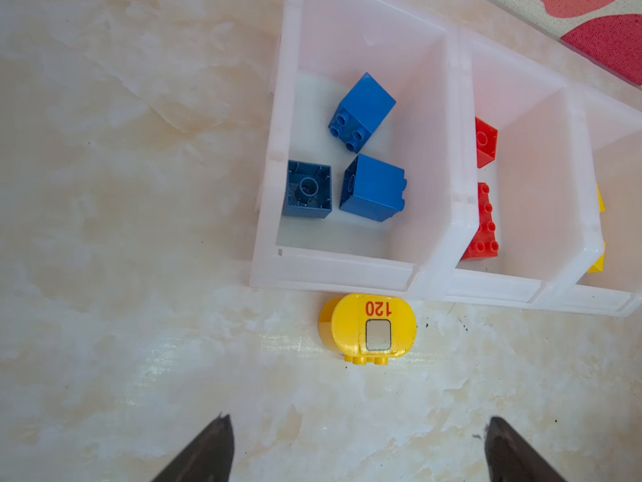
Q: gripper too close to the tall blue brick seen at column 306, row 202. which way should it move sideways, left or right?
A: right
Q: Straight-line check: does the blue lego seen at column 367, row 104 lie more than 9 cm from the fingertips?
A: yes
Q: Which vertical image direction gets the gripper out of the way of the tall blue brick seen at column 306, row 202?
A: down
